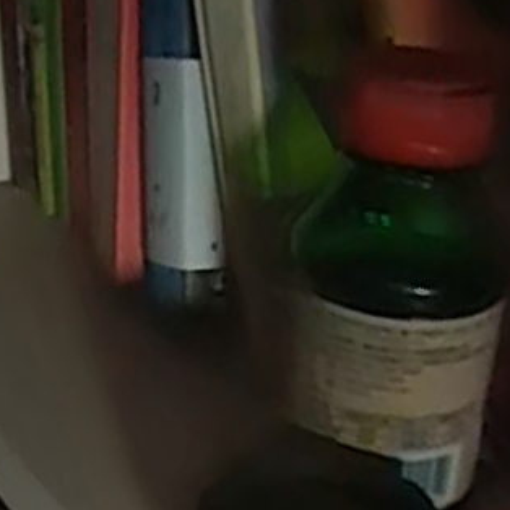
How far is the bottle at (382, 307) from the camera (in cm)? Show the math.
Edge pixels: (442, 52), (434, 504)
Actual size ≈ 9.2 cm
Size in the image = √((442 - 434)² + (504 - 52)²) = 452 px
Focal length ≈ 1170 px
Distance from the camera = focal length · actual size / size in the image = 1170 · 9.2 / 452 = 23.8 cm
